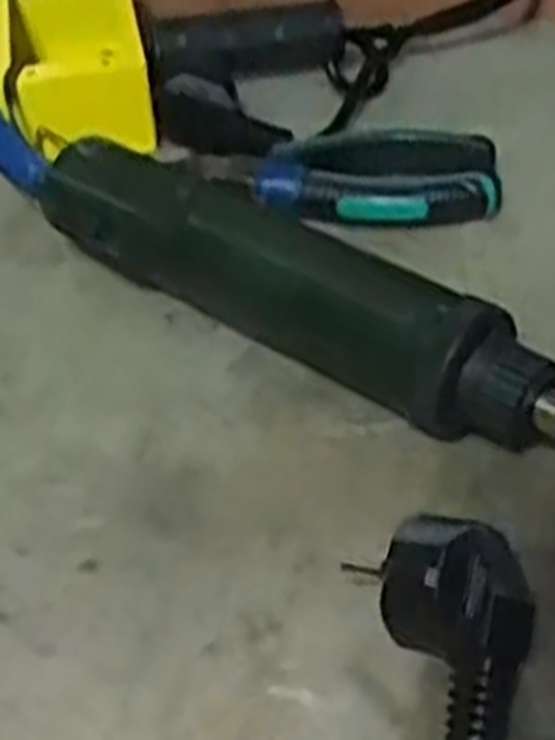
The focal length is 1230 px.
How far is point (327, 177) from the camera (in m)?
0.47
